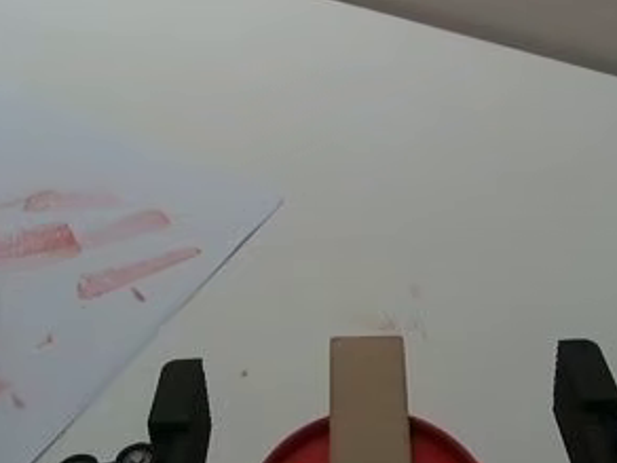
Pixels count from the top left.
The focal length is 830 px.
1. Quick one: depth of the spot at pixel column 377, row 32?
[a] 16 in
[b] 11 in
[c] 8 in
a
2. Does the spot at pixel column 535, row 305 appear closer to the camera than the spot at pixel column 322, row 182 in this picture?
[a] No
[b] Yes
b
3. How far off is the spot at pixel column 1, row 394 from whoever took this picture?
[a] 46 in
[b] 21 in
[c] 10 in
c
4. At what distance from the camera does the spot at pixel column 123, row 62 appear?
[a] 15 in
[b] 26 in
a
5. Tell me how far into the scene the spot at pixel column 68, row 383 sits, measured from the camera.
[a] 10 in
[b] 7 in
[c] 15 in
a
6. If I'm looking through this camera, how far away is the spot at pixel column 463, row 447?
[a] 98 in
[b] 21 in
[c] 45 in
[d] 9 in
d
